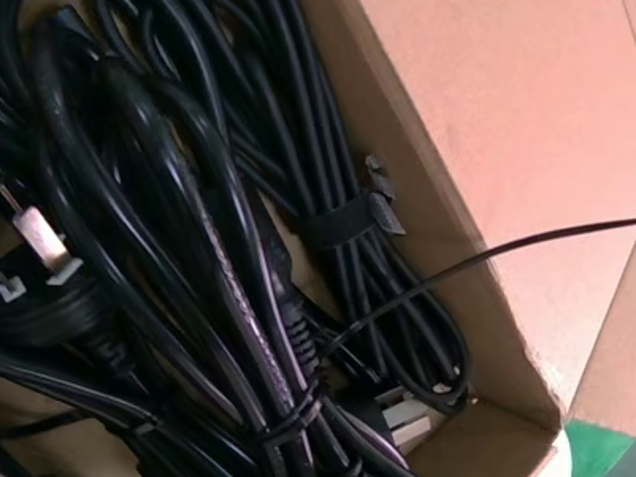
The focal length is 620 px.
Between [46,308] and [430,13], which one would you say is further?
[430,13]

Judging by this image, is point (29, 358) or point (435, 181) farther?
point (435, 181)

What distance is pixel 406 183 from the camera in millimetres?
199

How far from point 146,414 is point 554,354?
148mm

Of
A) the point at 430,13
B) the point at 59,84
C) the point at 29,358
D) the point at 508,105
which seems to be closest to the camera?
the point at 59,84

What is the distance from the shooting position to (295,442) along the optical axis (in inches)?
6.66

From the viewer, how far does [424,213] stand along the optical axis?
0.203 m

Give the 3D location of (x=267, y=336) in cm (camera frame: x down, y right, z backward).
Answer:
(2.5, -1.3, -16.1)

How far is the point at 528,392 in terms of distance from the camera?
0.234 m

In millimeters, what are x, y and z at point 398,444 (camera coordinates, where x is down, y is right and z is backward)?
(82, 32, -243)

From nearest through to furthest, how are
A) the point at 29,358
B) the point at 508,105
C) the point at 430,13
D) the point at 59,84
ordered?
the point at 59,84 < the point at 29,358 < the point at 430,13 < the point at 508,105

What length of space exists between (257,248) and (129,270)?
30mm

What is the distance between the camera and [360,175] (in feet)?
0.676

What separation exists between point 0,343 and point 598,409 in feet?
0.707

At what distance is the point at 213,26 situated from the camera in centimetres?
17.9

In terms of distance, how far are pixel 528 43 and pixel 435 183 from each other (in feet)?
0.255

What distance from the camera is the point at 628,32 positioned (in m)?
0.290

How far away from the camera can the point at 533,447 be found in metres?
0.235

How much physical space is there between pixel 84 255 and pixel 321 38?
89 millimetres

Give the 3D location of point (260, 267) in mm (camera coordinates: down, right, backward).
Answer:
(7, -14, -157)

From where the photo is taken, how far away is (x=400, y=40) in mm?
181

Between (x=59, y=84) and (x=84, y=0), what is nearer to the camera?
(x=59, y=84)

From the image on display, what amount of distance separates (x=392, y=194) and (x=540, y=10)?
100 mm
